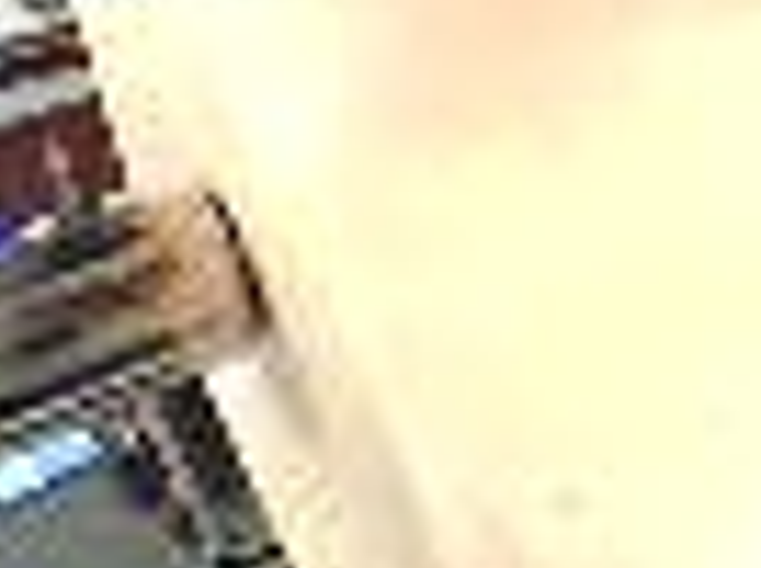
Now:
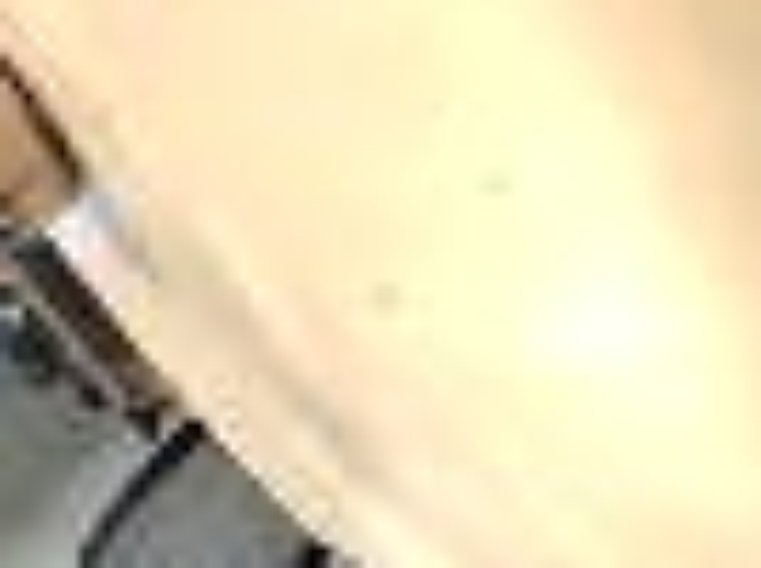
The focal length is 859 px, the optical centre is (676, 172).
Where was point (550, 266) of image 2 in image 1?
[757, 510]
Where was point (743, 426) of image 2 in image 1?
out of view
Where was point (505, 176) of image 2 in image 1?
[735, 420]
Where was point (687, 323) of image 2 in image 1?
out of view
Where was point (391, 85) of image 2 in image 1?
[643, 321]
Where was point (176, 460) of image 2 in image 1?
out of view
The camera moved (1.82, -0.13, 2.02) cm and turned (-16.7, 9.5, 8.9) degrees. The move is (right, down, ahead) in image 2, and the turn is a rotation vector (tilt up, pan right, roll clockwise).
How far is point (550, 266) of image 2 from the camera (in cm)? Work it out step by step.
Match in image 1: (757, 510)
Lens distortion: too large to triangulate
Estimated depth ≈ 16.7 cm
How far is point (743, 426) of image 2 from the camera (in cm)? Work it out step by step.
Match in image 1: out of view, so can't triangulate
Estimated depth ≈ 16.2 cm
